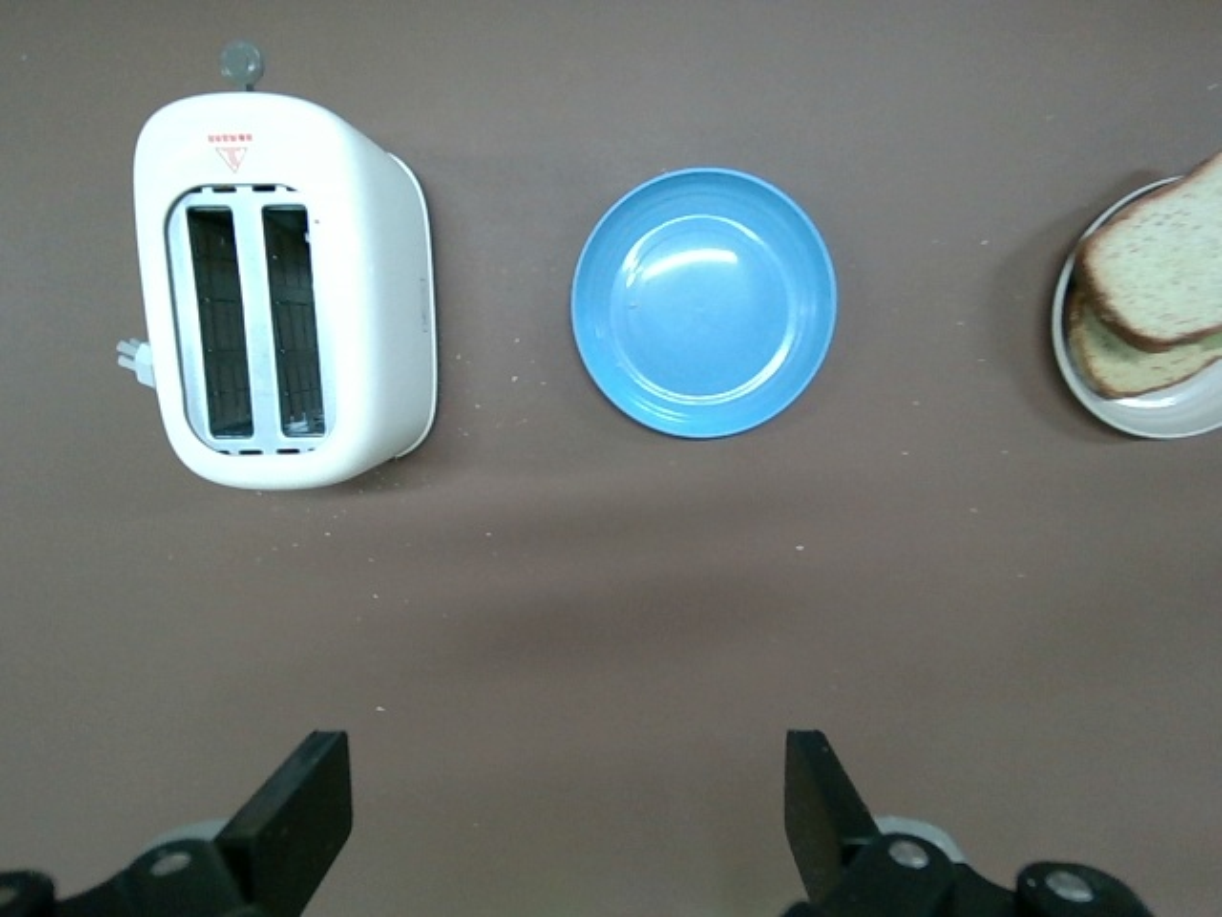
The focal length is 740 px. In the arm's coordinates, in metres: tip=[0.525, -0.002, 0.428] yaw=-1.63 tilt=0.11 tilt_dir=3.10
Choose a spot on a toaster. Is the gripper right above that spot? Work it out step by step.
Toaster: at (287, 358)
Going straight down, the gripper lands at: (602, 436)
Offset right in the picture ≈ -0.185 m
Offset up in the picture ≈ 0.073 m
Picture right, in the arm's axes = (cos(yaw), sin(yaw)) = (cos(-1.63), sin(-1.63)) = (-0.059, -0.998)
Picture up, in the arm's axes = (-sin(yaw), cos(yaw)) = (0.998, -0.059)
Move = offset right × picture right + offset up × picture up = -0.185 × (-0.059, -0.998) + 0.073 × (0.998, -0.059) = (0.084, 0.180) m
New position = tip + move = (0.525, -0.002) + (0.084, 0.180) = (0.609, 0.178) m
Length of the move = √(0.084² + 0.180²) = 0.199 m
Lined up (within 0.02 m)? 0.199 ≥ 0.02, so no
